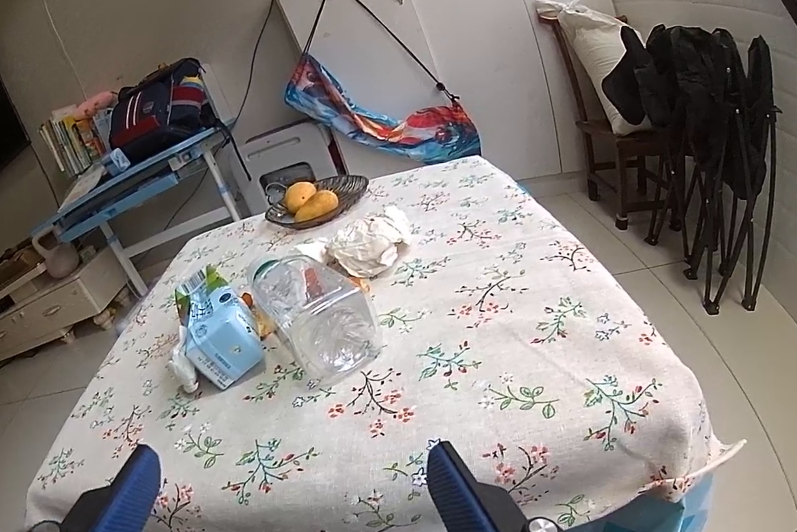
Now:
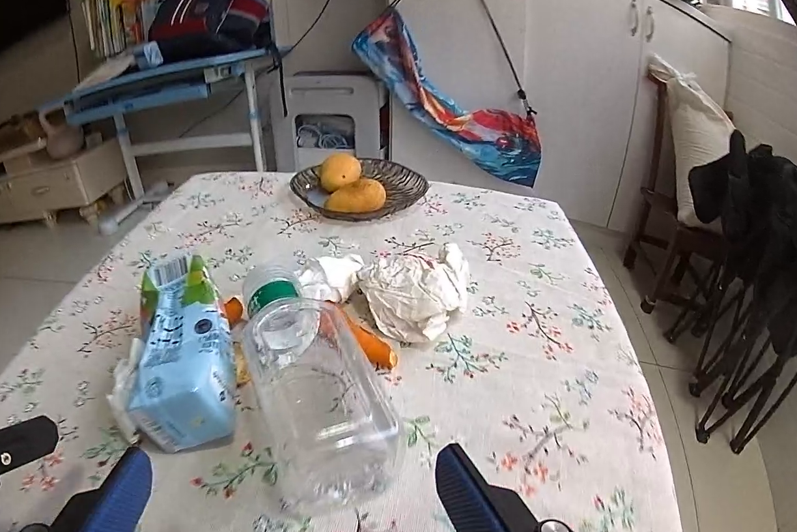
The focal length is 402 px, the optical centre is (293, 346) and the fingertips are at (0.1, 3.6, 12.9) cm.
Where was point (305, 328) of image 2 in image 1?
[298, 290]
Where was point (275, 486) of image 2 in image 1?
[302, 379]
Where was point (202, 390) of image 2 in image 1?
[233, 322]
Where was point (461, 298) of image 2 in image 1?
[402, 234]
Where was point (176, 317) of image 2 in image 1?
[205, 302]
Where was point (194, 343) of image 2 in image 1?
[221, 306]
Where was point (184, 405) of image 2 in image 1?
[224, 335]
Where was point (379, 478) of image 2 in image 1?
[373, 349]
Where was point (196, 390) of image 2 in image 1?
[229, 322]
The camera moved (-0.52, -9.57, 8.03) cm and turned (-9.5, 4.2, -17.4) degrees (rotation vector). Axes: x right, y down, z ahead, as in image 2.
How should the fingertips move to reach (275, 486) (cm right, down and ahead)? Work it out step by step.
In image 1: (302, 379)
Lens distortion: small
Without the rotation = (302, 379) rotated by (9.5, -4.2, 17.4) degrees = (273, 310)
Parallax in y = 310 − 486 = -176 px
Pixels from centre = 310 − 346 = -36 px
Depth = (focal length × move down − pixels from centre × move ahead) / parallax = (402 × (-9.57) − (-36) × 8.03) / (-176) = (-3847.14 − (-289.08)) / (-176) = -3558.06 / (-176) = 20.2 cm
Right of the camera ≈ -1.0 cm
Down from the camera ≈ 7.3 cm
From the fingertips = (right, down, depth) − fingertips = (-1.0, 7.3, 20.2) − (0.1, 3.6, 12.9) = (-1.1, 3.7, 7.3) cm
Is that point where the fingertips would close? no
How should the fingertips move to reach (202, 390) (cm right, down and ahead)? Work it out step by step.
In image 1: (233, 322)
Lens distortion: small
Without the rotation = (233, 322) rotated by (9.5, -4.2, 17.4) degrees = (221, 232)
Parallax in y = 232 − 390 = -158 px
Pixels from centre = 232 − 346 = -114 px
Depth = (focal length × move down − pixels from centre × move ahead) / parallax = (402 × (-9.57) − (-114) × 8.03) / (-158) = (-3847.14 − (-915.42)) / (-158) = -2931.72 / (-158) = 18.6 cm
Right of the camera = (x − centre x) × depth / focal length = (202 − 293) × 18.6 / 402 = -4.2 cm
Down from the camera = (y − centre y) × depth / focal length = (390 − 346) × 18.6 / 402 = 2.0 cm
From the fingertips = (right, down, depth) − fingertips = (-4.2, 2.0, 18.6) − (0.1, 3.6, 12.9) = (-4.3, -1.6, 5.7) cm
Is that point where the fingertips would close? no
